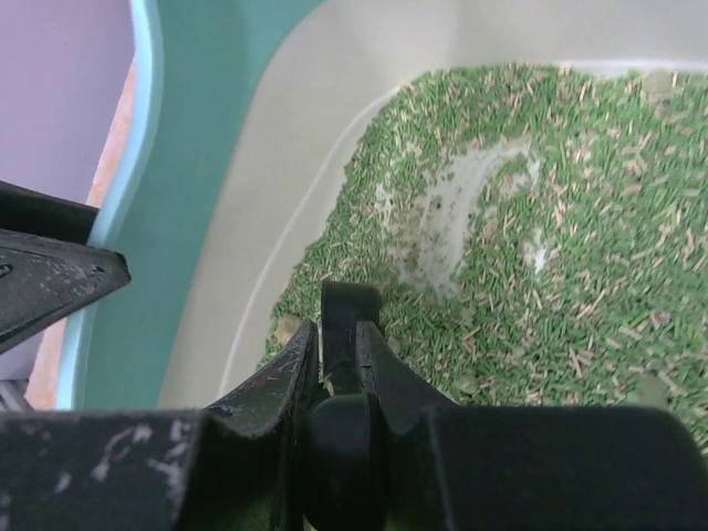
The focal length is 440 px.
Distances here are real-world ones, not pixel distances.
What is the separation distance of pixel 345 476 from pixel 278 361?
0.038m

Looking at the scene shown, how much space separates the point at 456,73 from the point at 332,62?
0.232 ft

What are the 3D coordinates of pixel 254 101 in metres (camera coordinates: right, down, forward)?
(-0.052, -0.089, 0.229)

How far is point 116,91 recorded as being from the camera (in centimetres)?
51.6

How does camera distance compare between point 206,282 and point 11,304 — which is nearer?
point 11,304

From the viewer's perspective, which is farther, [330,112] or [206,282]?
[330,112]

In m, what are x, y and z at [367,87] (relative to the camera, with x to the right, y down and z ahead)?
(0.008, -0.110, 0.263)

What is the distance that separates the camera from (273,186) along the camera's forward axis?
0.844 feet

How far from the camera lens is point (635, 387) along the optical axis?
0.182 metres

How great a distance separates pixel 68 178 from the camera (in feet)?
1.704

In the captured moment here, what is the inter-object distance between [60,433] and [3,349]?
150 millimetres

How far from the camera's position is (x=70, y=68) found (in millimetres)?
487

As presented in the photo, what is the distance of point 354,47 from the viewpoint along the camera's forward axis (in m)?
0.236

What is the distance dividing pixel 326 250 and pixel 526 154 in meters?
0.133

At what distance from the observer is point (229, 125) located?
0.712 feet

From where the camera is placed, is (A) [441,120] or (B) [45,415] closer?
(B) [45,415]

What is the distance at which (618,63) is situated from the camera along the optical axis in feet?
0.685

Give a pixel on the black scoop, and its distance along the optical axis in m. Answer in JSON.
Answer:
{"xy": [350, 305], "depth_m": 0.182}
